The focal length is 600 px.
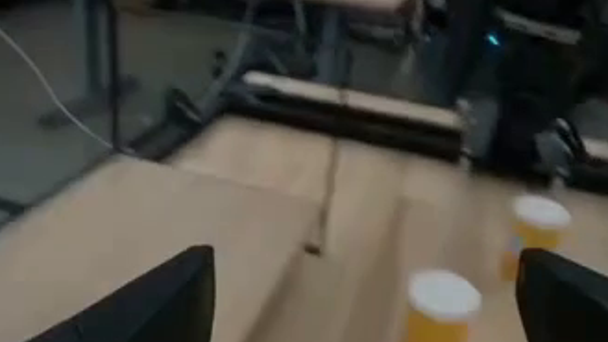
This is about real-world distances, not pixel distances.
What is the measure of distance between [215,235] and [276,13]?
3255mm

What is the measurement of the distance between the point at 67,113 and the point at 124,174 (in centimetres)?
248.1

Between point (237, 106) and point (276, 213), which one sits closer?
point (276, 213)

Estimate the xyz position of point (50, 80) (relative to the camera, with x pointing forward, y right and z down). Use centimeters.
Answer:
(313.9, -131.0, -46.9)

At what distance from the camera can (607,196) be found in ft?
2.21

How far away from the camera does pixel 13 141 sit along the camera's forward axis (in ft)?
8.32

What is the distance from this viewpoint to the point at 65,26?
4.03 m

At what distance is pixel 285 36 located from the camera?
3568 mm

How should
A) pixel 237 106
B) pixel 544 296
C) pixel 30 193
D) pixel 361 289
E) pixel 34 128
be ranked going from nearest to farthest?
pixel 544 296
pixel 361 289
pixel 237 106
pixel 30 193
pixel 34 128

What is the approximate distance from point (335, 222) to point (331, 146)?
0.18 metres

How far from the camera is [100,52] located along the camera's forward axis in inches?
130.32

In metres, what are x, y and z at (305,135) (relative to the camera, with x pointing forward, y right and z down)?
(0.749, 0.003, -0.044)

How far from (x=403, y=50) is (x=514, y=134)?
304.0 cm

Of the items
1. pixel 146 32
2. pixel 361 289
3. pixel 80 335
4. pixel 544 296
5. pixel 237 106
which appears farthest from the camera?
pixel 146 32

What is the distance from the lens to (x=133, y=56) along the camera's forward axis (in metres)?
3.45

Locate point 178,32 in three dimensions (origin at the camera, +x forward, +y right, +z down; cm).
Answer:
(402.1, -83.4, -92.2)

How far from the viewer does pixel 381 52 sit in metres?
3.65

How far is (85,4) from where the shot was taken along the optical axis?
2897mm

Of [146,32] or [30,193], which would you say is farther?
[146,32]

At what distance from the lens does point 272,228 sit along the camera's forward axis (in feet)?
1.52

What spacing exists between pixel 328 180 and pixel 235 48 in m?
3.23

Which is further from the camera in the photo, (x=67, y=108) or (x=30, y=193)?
(x=67, y=108)

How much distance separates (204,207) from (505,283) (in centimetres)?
26.1
